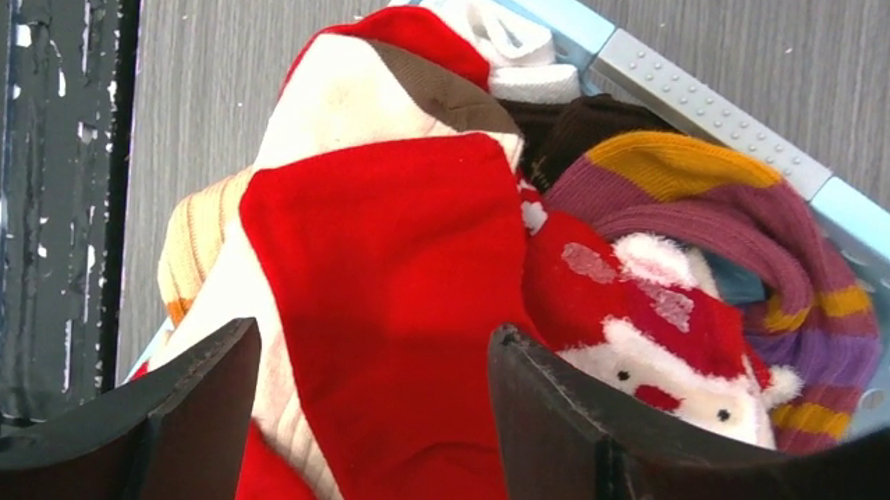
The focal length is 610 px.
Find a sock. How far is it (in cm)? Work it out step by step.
Pixel: (672, 185)
Endpoints: (613, 138), (860, 395)
Apparent size = √((860 - 613)² + (395 - 138)²) = 356 px
Actual size ≈ 11.8 cm
Distance = focal length · actual size / apparent size = 610 · 11.8 / 356 = 20.2 cm
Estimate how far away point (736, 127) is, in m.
0.183
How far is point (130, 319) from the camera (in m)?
0.312
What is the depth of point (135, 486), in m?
0.077
